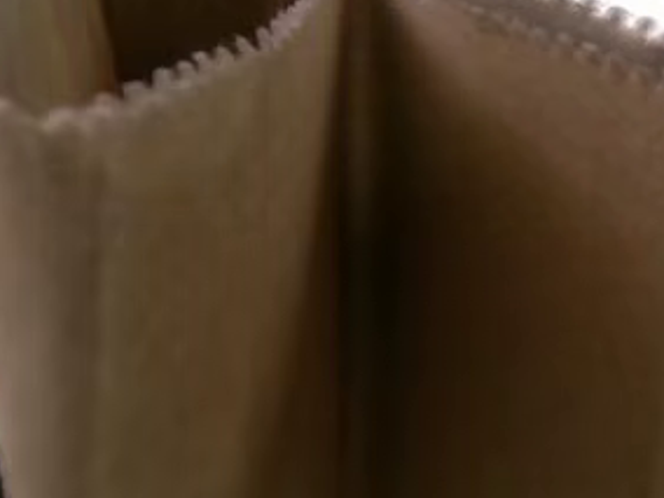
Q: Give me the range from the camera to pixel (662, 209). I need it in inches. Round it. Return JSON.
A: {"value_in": 2}
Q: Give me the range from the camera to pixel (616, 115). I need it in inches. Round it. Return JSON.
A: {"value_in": 2}
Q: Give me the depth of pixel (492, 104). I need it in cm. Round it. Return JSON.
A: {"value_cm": 6}
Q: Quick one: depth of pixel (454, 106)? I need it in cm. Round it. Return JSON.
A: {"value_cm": 6}
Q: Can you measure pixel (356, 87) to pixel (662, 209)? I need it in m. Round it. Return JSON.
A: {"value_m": 0.02}
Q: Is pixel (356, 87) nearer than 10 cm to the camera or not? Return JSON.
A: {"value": true}
